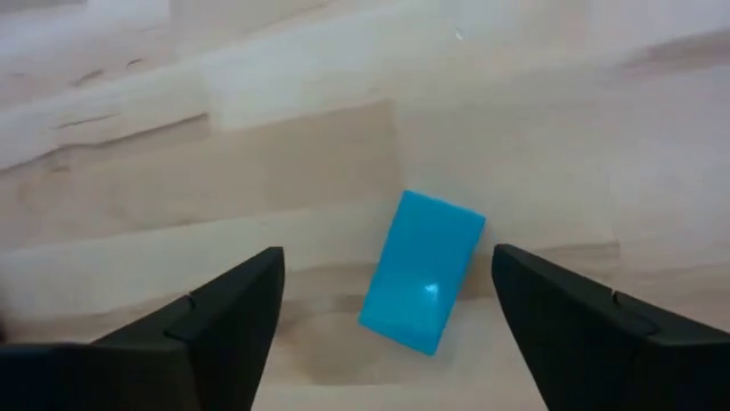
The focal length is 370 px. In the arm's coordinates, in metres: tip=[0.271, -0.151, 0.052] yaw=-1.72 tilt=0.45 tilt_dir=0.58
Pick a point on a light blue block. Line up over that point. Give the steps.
Light blue block: pixel (424, 272)
Spot straight below the gripper: (426, 244)
Error right in the image ≈ 0.000 m
Error up in the image ≈ -0.012 m
Image right, in the arm's axes = (cos(yaw), sin(yaw)) = (cos(-1.72), sin(-1.72)) = (-0.149, -0.989)
Image up, in the arm's axes = (-sin(yaw), cos(yaw)) = (0.989, -0.149)
Move = error right × image right + error up × image up = 0.000 × (-0.149, -0.989) + (-0.012) × (0.989, -0.149) = (-0.012, 0.002) m
Goal = tip + move = (0.271, -0.151) + (-0.012, 0.002) = (0.259, -0.149) m
Distance to move = √((-0.012)² + 0.002²) = 0.012 m
Lined up to begin with (within 0.02 m)? 0.012 < 0.02, so yes
